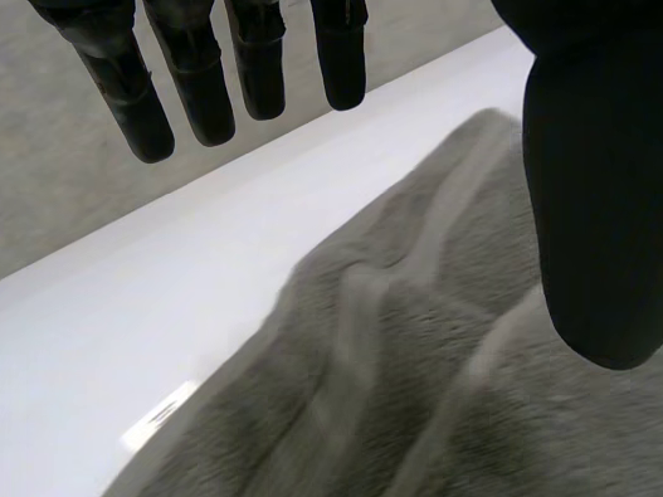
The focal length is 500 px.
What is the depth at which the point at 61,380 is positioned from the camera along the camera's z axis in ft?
1.345

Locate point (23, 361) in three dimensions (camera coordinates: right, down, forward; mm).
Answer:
(-281, 104, 455)

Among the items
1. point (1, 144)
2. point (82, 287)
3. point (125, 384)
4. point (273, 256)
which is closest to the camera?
point (125, 384)

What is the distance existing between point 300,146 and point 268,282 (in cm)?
32.2

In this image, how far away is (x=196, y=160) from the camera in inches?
29.50

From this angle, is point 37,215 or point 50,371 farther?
point 37,215

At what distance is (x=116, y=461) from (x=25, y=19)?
566 mm

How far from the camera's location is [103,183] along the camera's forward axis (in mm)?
706

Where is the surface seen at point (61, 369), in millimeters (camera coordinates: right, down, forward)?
(-229, 103, 422)

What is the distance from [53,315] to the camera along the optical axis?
1.697ft

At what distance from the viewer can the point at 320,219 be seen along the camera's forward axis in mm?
485

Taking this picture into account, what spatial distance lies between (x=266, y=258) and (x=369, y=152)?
0.198 m

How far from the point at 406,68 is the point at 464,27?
0.455 feet

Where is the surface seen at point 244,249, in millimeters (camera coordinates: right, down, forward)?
(-85, 1, 489)

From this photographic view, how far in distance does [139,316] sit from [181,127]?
14.33 inches

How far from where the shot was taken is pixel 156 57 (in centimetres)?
68.6

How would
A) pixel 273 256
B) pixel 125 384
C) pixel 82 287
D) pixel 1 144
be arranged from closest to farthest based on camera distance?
pixel 125 384
pixel 273 256
pixel 82 287
pixel 1 144

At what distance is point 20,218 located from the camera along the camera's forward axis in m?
0.678

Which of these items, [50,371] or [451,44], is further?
[451,44]

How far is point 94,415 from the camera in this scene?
360 millimetres

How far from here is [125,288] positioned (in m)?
0.508

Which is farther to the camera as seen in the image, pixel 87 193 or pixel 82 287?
pixel 87 193

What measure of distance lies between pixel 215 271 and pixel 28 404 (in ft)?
0.605
